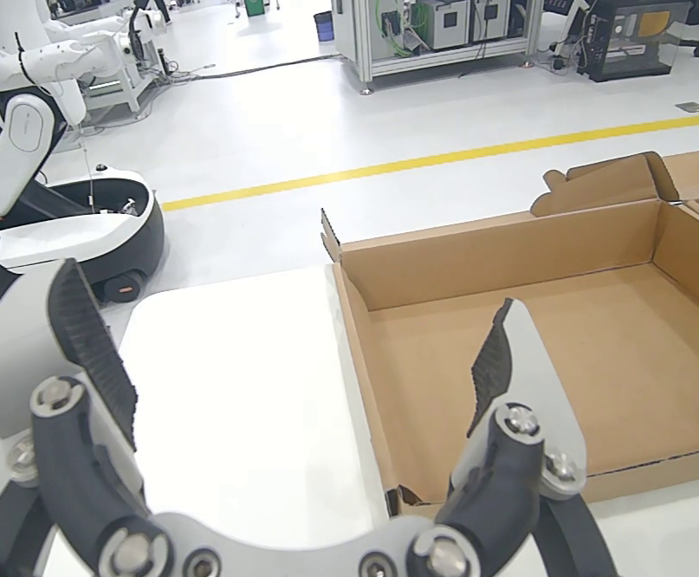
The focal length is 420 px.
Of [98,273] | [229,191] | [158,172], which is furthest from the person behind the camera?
[158,172]

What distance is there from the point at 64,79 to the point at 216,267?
2.804 ft

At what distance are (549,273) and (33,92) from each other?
145.2cm

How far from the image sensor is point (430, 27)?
109.12 inches

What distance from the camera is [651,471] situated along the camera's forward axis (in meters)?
0.249

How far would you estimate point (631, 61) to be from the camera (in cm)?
262.9

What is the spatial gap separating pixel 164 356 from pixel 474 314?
307mm

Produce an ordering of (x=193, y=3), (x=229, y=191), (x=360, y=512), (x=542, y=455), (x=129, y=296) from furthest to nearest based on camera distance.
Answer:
(x=193, y=3), (x=229, y=191), (x=129, y=296), (x=360, y=512), (x=542, y=455)

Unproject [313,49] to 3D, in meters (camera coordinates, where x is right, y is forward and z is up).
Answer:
(-0.322, 3.788, 2.228)

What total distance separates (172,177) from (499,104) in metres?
1.945

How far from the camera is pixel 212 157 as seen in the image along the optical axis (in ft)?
7.869

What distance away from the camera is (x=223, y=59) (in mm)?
4005

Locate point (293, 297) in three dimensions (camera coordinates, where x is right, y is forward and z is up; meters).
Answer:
(-0.062, 0.457, -0.010)

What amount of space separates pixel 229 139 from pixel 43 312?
2.740 metres

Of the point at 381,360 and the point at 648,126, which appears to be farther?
the point at 648,126

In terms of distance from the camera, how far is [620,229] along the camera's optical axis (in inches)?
16.79

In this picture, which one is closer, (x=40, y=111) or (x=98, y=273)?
(x=40, y=111)

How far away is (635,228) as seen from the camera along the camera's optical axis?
0.428 m

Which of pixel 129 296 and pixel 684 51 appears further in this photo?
pixel 684 51

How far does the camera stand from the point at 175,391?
0.370 m

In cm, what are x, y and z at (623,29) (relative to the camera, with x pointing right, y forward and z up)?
(161.8, 253.6, 153.0)

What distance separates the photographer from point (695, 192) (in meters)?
0.425

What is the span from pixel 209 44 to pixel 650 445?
514.7 centimetres
